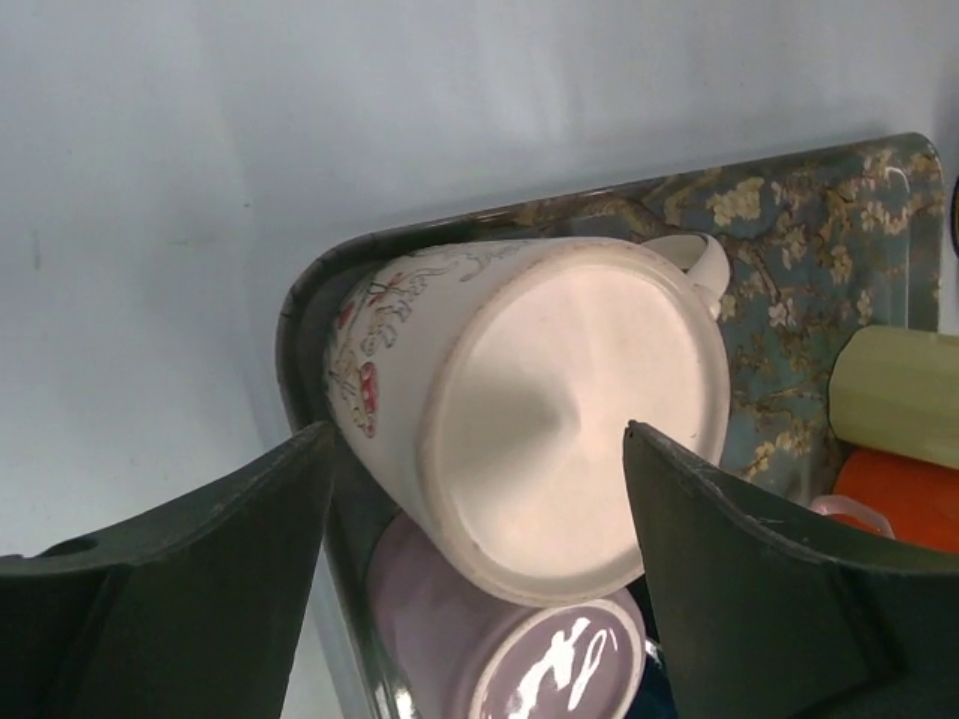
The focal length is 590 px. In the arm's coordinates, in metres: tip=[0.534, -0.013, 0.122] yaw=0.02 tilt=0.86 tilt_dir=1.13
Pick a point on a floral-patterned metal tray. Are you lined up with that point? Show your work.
Floral-patterned metal tray: pixel (830, 232)
Spot straight below the gripper: (477, 433)
Gap right in the picture ≈ 0.300 m
Gap up in the picture ≈ 0.068 m
Picture right, in the arm's axes = (cos(yaw), sin(yaw)) = (cos(0.02), sin(0.02)) = (1.000, 0.020)
Picture up, in the arm's axes = (-sin(yaw), cos(yaw)) = (-0.020, 1.000)
Move = gap right * picture right + gap up * picture up = 0.300 * (1.000, 0.020) + 0.068 * (-0.020, 1.000) = (0.299, 0.074) m
Target = tip + move = (0.534, -0.013) + (0.299, 0.074) = (0.833, 0.061) m
Length of the move = sqrt(0.299^2 + 0.074^2) = 0.308 m
Lined up (within 0.02 m)? 0.308 >= 0.02, so no
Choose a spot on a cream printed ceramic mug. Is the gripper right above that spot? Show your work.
Cream printed ceramic mug: pixel (490, 367)
Spot straight below the gripper: (477, 433)
Gap right in the picture ≈ 0.000 m
Gap up in the picture ≈ 0.018 m
Picture right, in the arm's axes = (cos(yaw), sin(yaw)) = (cos(0.02), sin(0.02)) = (1.000, 0.020)
Picture up, in the arm's axes = (-sin(yaw), cos(yaw)) = (-0.020, 1.000)
Move = gap right * picture right + gap up * picture up = 0.000 * (1.000, 0.020) + 0.018 * (-0.020, 1.000) = (0.000, 0.018) m
Target = tip + move = (0.534, -0.013) + (0.000, 0.018) = (0.534, 0.005) m
Length of the move = sqrt(0.000^2 + 0.018^2) = 0.018 m
Lined up (within 0.02 m)? 0.018 < 0.02, so yes
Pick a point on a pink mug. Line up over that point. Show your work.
Pink mug: pixel (477, 655)
Spot straight below the gripper: (477, 433)
Gap right in the picture ≈ 0.010 m
Gap up in the picture ≈ -0.079 m
Picture right, in the arm's axes = (cos(yaw), sin(yaw)) = (cos(0.02), sin(0.02)) = (1.000, 0.020)
Picture up, in the arm's axes = (-sin(yaw), cos(yaw)) = (-0.020, 1.000)
Move = gap right * picture right + gap up * picture up = 0.010 * (1.000, 0.020) + (-0.079) * (-0.020, 1.000) = (0.012, -0.079) m
Target = tip + move = (0.534, -0.013) + (0.012, -0.079) = (0.546, -0.092) m
Length of the move = sqrt(0.012^2 + (-0.079)^2) = 0.080 m
Already lined up (within 0.02 m)? 0.080 >= 0.02, so no
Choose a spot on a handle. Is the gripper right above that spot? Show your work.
Handle: pixel (833, 502)
Spot straight below the gripper: (477, 433)
Gap right in the picture ≈ 0.300 m
Gap up in the picture ≈ -0.104 m
Picture right, in the arm's axes = (cos(yaw), sin(yaw)) = (cos(0.02), sin(0.02)) = (1.000, 0.020)
Picture up, in the arm's axes = (-sin(yaw), cos(yaw)) = (-0.020, 1.000)
Move = gap right * picture right + gap up * picture up = 0.300 * (1.000, 0.020) + (-0.104) * (-0.020, 1.000) = (0.302, -0.098) m
Target = tip + move = (0.534, -0.013) + (0.302, -0.098) = (0.836, -0.111) m
Length of the move = sqrt(0.302^2 + (-0.098)^2) = 0.318 m
Lined up (within 0.02 m)? 0.318 >= 0.02, so no
